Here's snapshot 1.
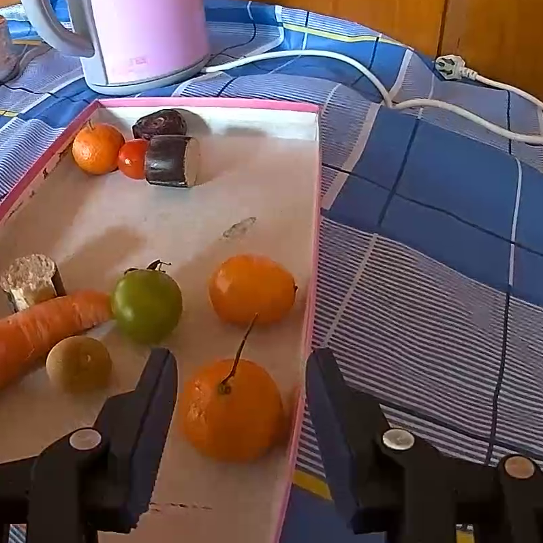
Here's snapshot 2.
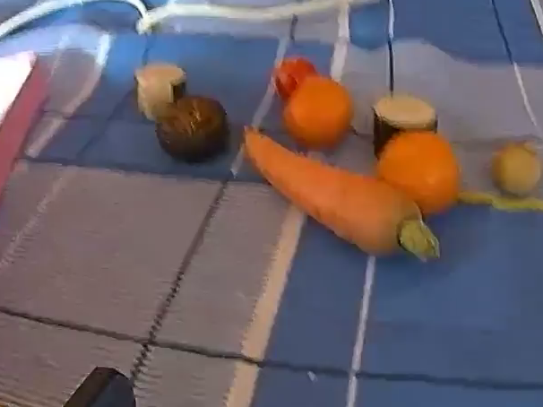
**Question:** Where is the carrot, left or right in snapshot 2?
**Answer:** right

